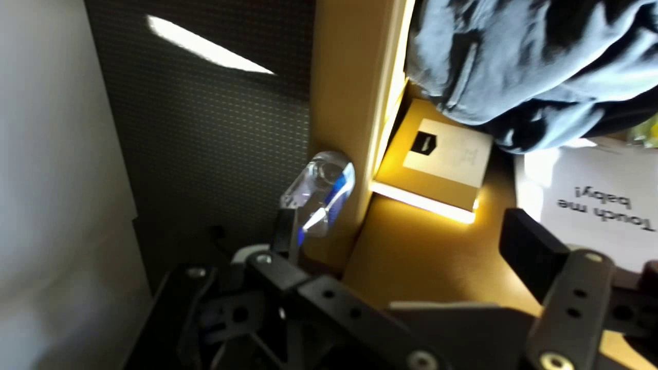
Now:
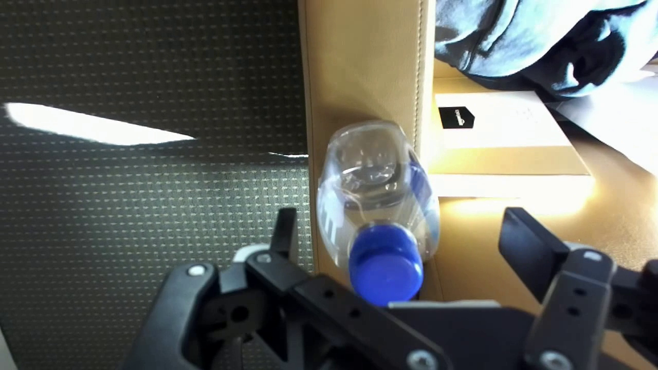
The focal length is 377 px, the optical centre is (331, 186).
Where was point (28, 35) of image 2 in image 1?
out of view
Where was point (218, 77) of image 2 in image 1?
[301, 29]
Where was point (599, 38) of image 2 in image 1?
[532, 120]
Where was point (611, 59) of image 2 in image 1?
[538, 135]
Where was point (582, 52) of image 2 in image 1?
[522, 124]
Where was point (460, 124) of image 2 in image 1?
[423, 150]
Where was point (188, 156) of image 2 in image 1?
[267, 86]
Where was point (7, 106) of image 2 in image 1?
[151, 18]
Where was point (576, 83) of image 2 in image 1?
[510, 144]
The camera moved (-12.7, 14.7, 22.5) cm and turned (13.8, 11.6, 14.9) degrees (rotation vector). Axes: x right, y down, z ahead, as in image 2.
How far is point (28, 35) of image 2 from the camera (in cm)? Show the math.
Same point in image 1: out of view, so can't triangulate
Depth by eye ≈ 93.4 cm
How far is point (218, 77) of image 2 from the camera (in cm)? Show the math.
Same point in image 1: (301, 29)
Lens distortion: small
With the camera's turn undone = (301, 29) rotated by (-13.8, -11.6, -14.9) degrees = (199, 145)
Parallax in y = 145 − 77 = 68 px
Pixels from centre = 145 − 186 = -41 px
Depth = (focal length × move down − pixels from centre × move ahead) / parallax = (377 × 14.7 − (-41) × 22.5) / 68 = (5541.9 − (-922.5)) / 68 = 6464.4 / 68 = 95.1 cm
